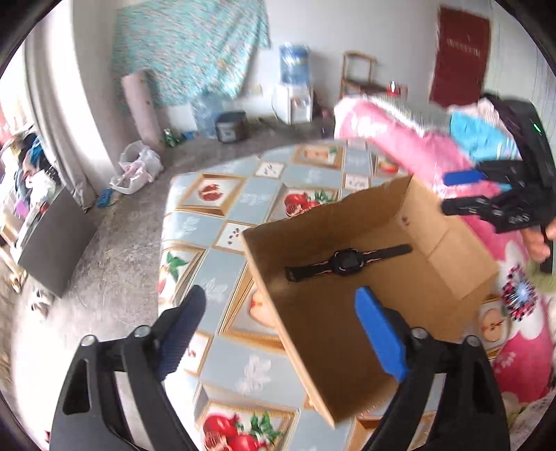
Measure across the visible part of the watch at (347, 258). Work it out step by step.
Actual span ≈ 4.3 cm
Endpoints: (345, 248), (352, 274)
Apparent span = √((352 - 345)² + (274 - 248)²) = 27 px
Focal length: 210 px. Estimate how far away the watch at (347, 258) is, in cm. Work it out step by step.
Depth = focal length · actual span / apparent span = 210 · 4.3 / 27 = 33.4 cm
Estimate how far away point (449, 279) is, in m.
0.286
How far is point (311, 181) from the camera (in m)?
0.472
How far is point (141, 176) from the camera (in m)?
1.202
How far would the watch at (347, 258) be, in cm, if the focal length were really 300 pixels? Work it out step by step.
Depth = focal length · actual span / apparent span = 300 · 4.3 / 27 = 47.8 cm
